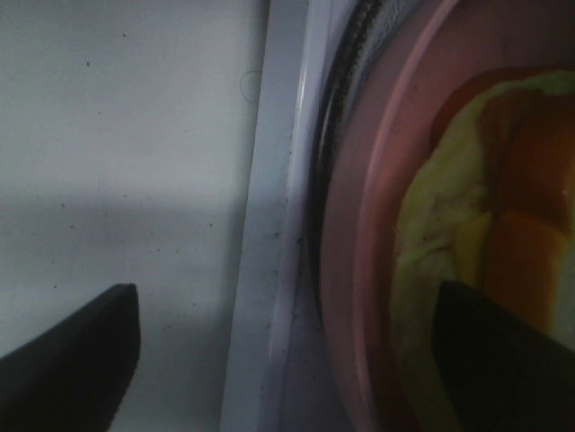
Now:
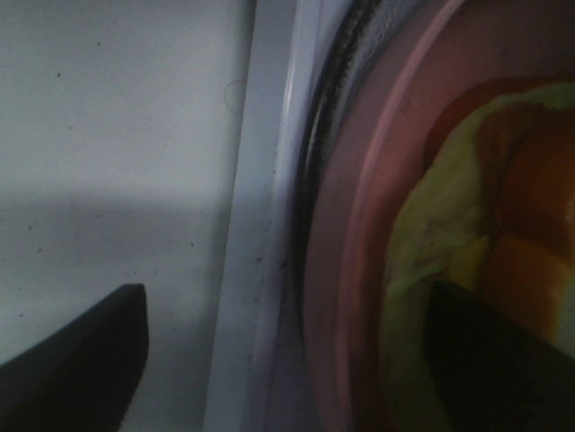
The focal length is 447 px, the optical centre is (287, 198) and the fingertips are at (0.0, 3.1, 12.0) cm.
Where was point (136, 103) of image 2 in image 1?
[158, 92]
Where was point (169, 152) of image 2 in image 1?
[189, 139]
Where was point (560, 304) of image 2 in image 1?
[558, 272]
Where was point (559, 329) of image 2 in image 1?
[558, 295]
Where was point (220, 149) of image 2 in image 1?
[236, 136]
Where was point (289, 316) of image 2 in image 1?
[306, 288]
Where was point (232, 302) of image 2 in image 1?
[251, 275]
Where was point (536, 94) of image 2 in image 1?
[535, 81]
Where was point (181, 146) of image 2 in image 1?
[199, 133]
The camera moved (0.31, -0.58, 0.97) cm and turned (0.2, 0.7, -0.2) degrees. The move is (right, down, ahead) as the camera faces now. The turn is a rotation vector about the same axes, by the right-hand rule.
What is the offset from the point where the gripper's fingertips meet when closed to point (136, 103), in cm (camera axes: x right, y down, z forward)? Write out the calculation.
Match in image 1: (158, 92)
Lens distortion: small
With the camera's turn undone = (158, 92) rotated by (-0.2, -0.7, 0.2) degrees = (153, 93)
Disparity in x = 153 - 136 = 17 px
Pixels from centre = 153 - 287 = -134 px
Depth = (focal length * move right - pixels from centre * move ahead) / disparity = (447 * 0.31 - (-134) * 0.97) / 17 = (138.57 - (-129.98)) / 17 = 268.55 / 17 = 15.8 cm
Right of the camera = (x - centre x) * depth / focal length = (136 - 287) * 15.8 / 447 = -5.3 cm
Down from the camera = (y - centre y) * depth / focal length = (103 - 198) * 15.8 / 447 = -3.4 cm
From the fingertips = (right, down, depth) - fingertips = (-5.3, -3.4, 15.8) - (0.0, 3.1, 12.0) = (-5.3, -6.5, 3.8) cm
Would closing now pinch that exact spot? no
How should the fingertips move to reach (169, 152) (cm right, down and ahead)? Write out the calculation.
Match in image 1: (189, 139)
Lens distortion: small
With the camera's turn undone = (189, 139) rotated by (-0.2, -0.7, 0.2) degrees = (184, 140)
Disparity in x = 184 - 169 = 15 px
Pixels from centre = 184 - 287 = -103 px
Depth = (focal length * move right - pixels from centre * move ahead) / disparity = (447 * 0.31 - (-103) * 0.97) / 15 = (138.57 - (-99.91)) / 15 = 238.48 / 15 = 15.9 cm
Right of the camera = (x - centre x) * depth / focal length = (169 - 287) * 15.9 / 447 = -4.2 cm
Down from the camera = (y - centre y) * depth / focal length = (152 - 198) * 15.9 / 447 = -1.6 cm
From the fingertips = (right, down, depth) - fingertips = (-4.2, -1.6, 15.9) - (0.0, 3.1, 12.0) = (-4.2, -4.7, 3.9) cm
Would closing now pinch that exact spot? no
